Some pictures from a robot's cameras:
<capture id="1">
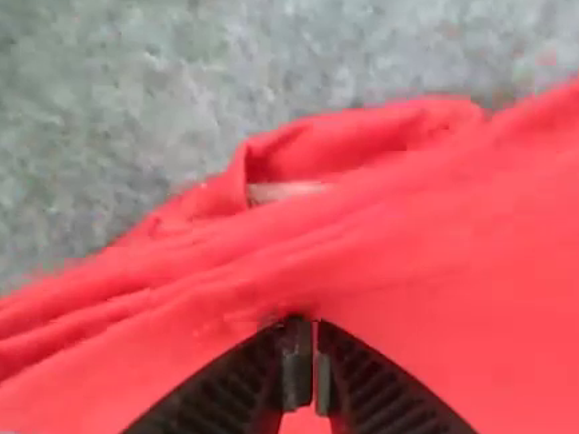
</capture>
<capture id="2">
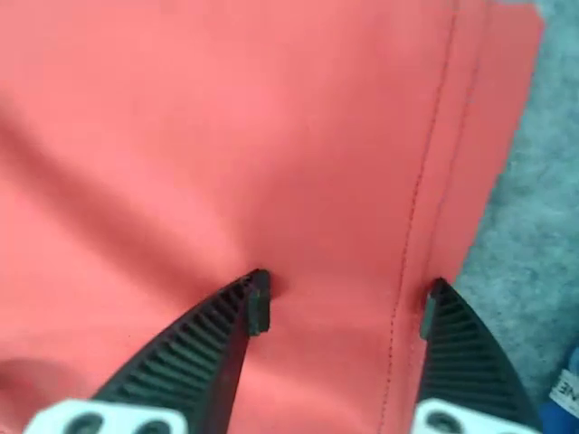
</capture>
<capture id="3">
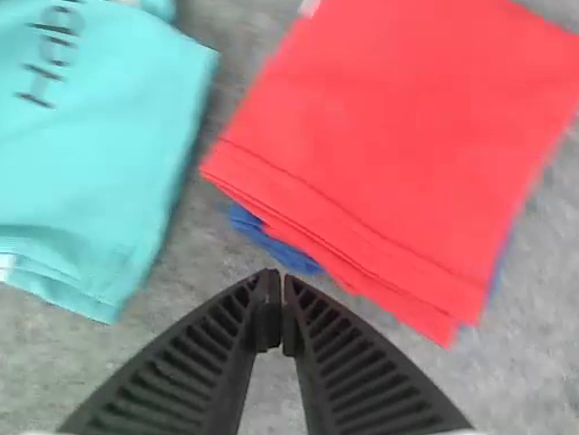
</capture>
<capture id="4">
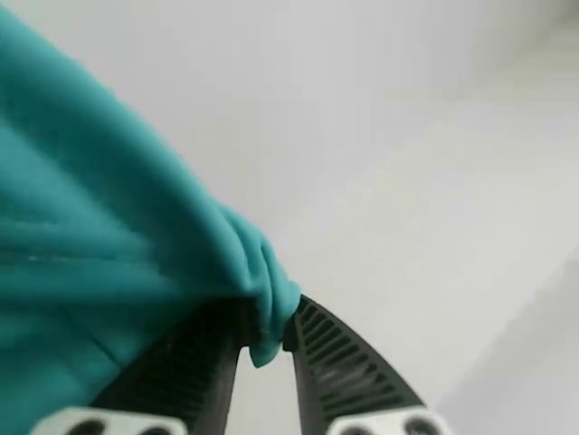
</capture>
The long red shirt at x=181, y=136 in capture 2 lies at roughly 0.115 m from the camera.
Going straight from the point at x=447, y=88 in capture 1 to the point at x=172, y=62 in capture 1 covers 0.061 m.
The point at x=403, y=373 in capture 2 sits 0.138 m from the camera.
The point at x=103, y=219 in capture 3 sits 0.257 m from the camera.
